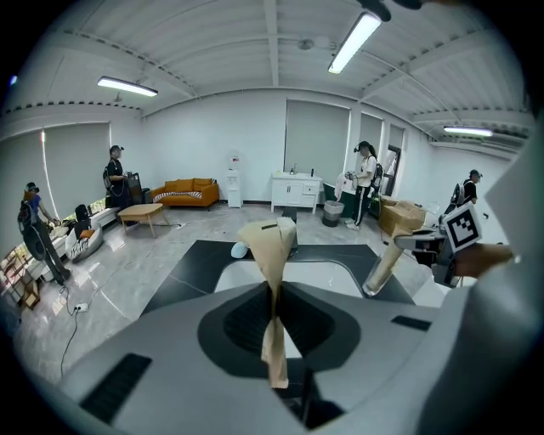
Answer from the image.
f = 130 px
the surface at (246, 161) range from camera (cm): 284.4
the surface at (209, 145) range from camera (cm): 267.4
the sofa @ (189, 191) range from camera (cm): 285.1
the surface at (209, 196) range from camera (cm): 276.8
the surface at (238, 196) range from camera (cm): 284.8
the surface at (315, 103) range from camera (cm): 227.5
